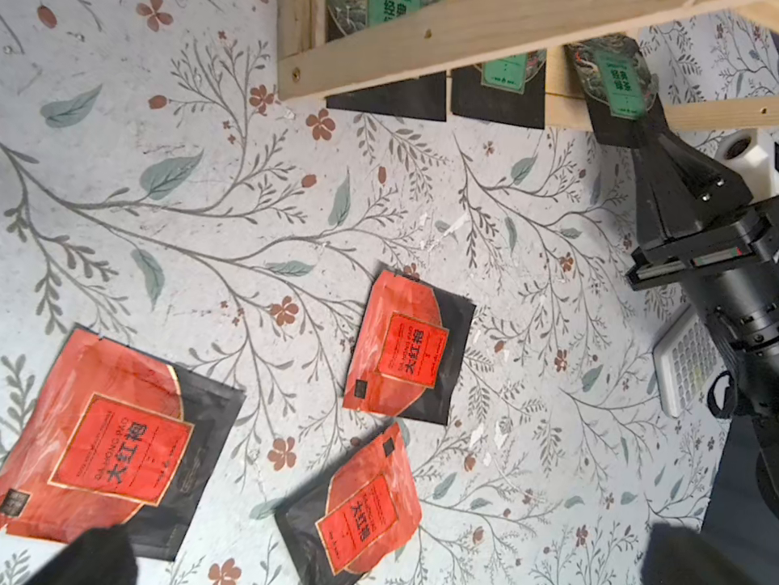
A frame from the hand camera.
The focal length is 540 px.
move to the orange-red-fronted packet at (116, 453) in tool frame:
left 0.12 m, then down 0.10 m, then forward 0.11 m
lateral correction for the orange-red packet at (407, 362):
right
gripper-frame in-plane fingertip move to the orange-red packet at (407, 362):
right 0.02 m, then down 0.13 m
